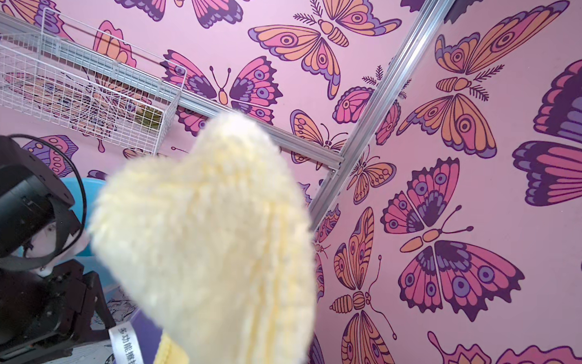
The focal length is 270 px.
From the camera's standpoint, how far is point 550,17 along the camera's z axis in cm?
41.3

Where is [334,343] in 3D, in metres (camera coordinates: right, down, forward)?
(0.083, 0.303, 0.588)

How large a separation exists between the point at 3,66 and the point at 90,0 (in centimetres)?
21.4

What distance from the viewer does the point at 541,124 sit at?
0.39m

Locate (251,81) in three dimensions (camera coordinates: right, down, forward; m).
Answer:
(-0.090, -0.209, 0.594)

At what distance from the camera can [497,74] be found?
17.92 inches

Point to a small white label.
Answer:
(126, 356)

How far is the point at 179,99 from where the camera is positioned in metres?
0.53

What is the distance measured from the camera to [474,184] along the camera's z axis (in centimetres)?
43.8

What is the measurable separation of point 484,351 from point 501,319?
4.2 cm

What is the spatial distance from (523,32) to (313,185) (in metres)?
0.47

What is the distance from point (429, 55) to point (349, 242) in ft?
1.31

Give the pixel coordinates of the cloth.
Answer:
(210, 257)

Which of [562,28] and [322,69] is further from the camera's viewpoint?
[322,69]

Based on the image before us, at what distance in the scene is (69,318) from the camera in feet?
0.77

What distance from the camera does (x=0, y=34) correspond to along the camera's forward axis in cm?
44.0

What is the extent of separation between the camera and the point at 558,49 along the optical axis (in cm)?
39.5

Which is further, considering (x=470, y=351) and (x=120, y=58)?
(x=120, y=58)
